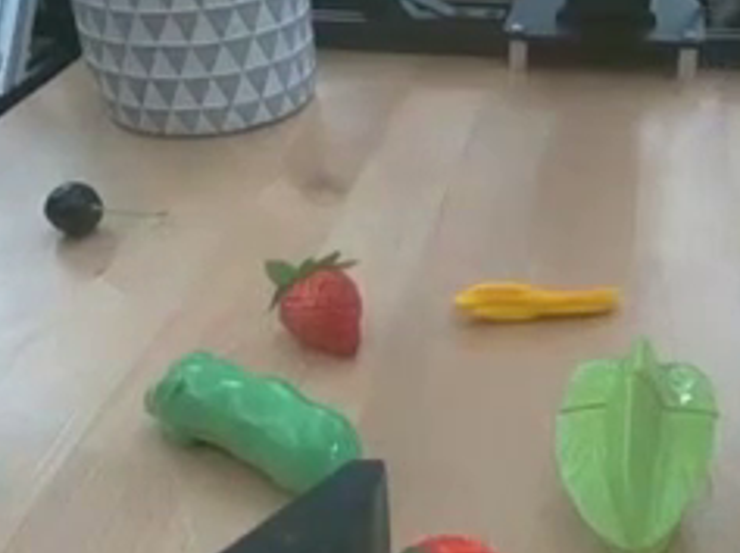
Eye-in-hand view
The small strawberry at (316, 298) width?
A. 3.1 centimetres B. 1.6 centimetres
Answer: A
